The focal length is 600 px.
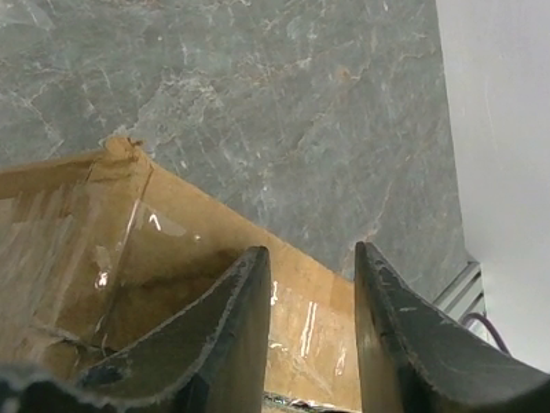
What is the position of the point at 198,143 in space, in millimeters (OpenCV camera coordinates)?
(-46, -39, 369)

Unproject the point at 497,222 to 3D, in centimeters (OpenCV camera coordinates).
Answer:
(29.1, 2.1, 76.1)

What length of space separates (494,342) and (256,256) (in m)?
0.766

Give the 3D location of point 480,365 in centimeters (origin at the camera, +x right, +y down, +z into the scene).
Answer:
(2.7, 2.0, 7.6)

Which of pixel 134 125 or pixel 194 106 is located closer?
pixel 134 125

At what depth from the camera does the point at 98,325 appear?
4.86 inches

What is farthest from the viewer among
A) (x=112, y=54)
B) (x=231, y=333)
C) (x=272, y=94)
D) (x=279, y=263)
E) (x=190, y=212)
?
(x=272, y=94)

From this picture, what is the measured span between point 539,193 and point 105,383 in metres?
0.737

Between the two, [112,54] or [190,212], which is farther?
[112,54]

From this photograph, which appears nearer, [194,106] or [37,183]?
[37,183]

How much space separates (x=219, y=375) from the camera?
0.077 m

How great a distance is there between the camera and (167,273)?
136 millimetres

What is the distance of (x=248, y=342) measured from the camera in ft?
0.344

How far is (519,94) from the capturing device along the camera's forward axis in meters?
0.700

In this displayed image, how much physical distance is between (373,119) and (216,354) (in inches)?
19.55

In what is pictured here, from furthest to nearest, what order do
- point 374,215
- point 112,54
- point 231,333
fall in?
point 374,215, point 112,54, point 231,333

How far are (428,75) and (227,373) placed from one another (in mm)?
644

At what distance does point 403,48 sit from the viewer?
2.028 feet

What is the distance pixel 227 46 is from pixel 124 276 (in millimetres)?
291

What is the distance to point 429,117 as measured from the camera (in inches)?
26.62

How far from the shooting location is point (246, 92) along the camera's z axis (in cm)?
40.8

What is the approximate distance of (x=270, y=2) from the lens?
43.2 centimetres

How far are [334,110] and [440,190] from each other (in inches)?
9.93
